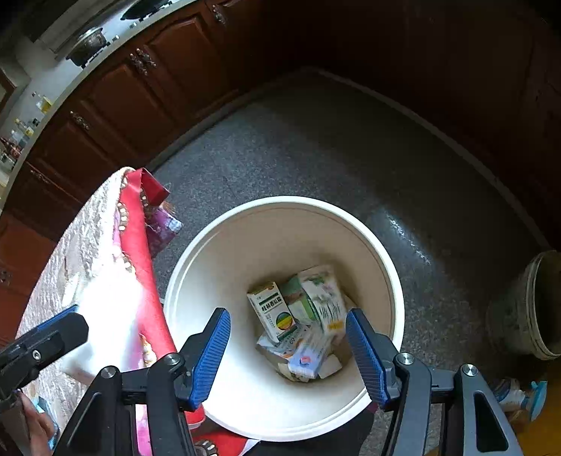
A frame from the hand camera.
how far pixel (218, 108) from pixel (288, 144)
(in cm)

Somewhere around 56 centimetres.

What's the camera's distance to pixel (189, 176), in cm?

About 110 centimetres from the camera.

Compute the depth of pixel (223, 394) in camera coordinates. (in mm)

Roughly 222 millimetres.

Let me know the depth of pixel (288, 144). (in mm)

It's 995 millimetres away.

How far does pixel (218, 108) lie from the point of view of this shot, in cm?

Pixel (218, 108) sits about 120 centimetres away.

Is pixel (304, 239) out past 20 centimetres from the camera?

yes

